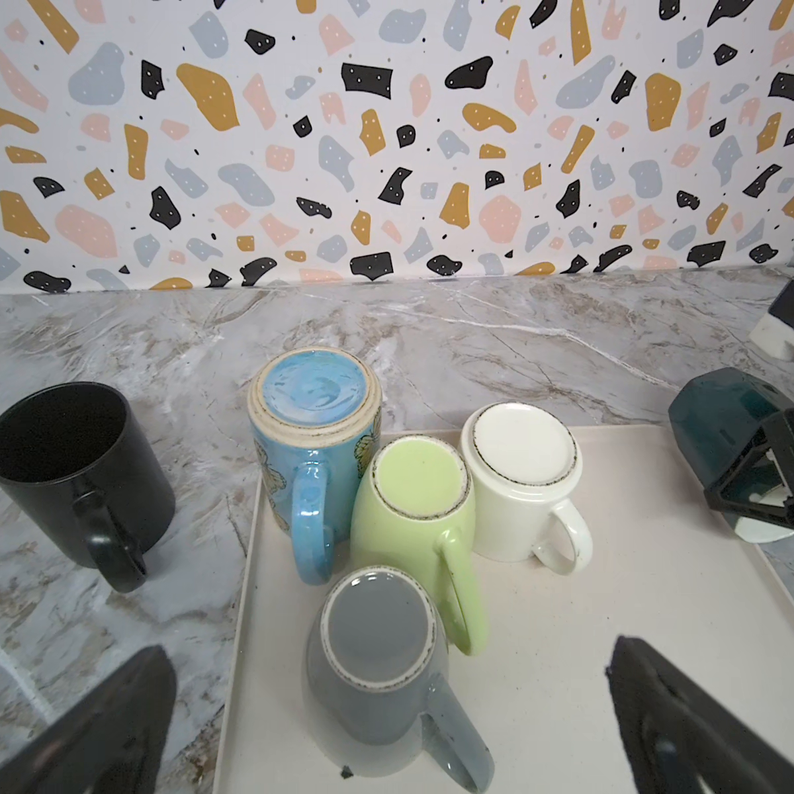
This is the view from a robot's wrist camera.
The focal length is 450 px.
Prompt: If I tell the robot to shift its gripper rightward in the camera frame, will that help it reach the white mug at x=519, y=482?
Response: yes

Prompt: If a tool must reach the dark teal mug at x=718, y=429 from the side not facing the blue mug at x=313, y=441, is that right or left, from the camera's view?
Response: right

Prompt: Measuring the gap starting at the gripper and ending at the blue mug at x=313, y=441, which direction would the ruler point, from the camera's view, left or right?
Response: left

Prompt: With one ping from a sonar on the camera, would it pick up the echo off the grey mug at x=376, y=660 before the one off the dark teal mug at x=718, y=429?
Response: yes

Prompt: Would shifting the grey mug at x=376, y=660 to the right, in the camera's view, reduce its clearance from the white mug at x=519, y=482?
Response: yes

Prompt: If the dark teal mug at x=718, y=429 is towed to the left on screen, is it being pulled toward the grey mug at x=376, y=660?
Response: yes

